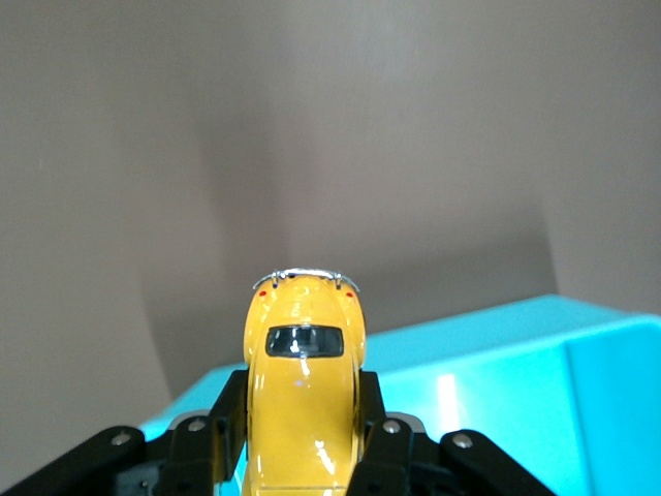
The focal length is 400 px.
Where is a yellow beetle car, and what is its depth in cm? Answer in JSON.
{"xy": [304, 338], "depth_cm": 14.0}
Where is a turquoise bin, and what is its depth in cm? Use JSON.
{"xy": [554, 376], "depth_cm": 32.9}
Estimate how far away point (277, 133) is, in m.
0.31
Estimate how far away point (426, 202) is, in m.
0.32
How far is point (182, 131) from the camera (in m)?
0.31
